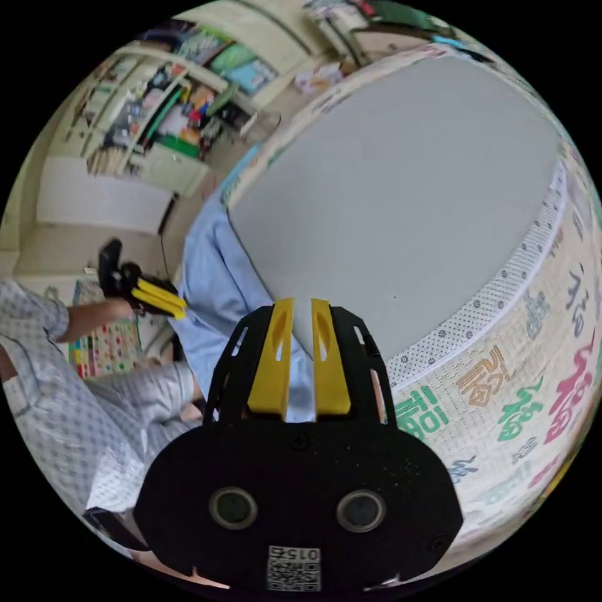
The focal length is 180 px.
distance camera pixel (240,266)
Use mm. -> about 405 millimetres
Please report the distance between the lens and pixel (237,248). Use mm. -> about 416 millimetres
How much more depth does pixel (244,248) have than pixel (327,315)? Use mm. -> about 314 millimetres
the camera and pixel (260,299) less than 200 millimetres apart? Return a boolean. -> false
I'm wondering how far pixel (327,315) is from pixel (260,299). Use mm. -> about 288 millimetres
